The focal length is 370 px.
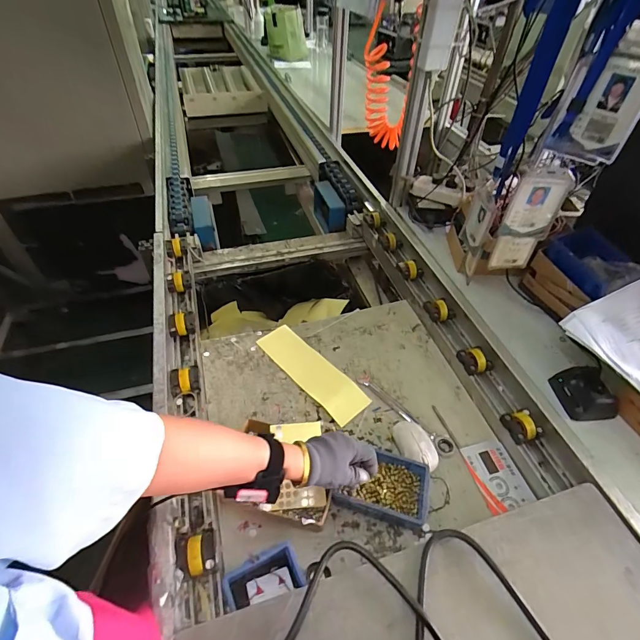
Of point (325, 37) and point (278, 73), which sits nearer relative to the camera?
point (278, 73)

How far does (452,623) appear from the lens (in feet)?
1.404

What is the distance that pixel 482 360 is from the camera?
2.384 feet

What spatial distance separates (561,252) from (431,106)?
0.474 m

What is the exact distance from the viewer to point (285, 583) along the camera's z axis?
492 mm

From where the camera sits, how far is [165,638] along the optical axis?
41.6 cm

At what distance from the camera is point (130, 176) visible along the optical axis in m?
1.392

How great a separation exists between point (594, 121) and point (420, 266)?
0.473m

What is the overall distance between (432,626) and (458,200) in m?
0.872

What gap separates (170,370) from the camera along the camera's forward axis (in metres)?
0.681

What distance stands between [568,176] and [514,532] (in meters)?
0.508

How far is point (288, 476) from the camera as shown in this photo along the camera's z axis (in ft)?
1.458

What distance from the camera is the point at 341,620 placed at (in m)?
0.437

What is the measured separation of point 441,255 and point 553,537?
0.658 meters

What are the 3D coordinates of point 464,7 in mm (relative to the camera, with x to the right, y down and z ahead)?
(283, -612, 728)

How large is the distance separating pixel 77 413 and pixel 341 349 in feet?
1.941

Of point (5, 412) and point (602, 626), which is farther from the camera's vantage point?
point (602, 626)

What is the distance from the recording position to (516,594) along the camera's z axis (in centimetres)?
45.8

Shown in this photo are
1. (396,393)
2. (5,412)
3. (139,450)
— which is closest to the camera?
(5,412)

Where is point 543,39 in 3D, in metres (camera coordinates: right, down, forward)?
(0.319, -0.401, 0.531)

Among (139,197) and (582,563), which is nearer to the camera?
(582,563)

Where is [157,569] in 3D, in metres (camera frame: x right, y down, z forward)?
(-0.199, 0.306, 0.456)

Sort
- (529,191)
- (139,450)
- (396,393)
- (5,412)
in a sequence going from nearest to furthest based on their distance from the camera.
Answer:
(5,412)
(139,450)
(529,191)
(396,393)
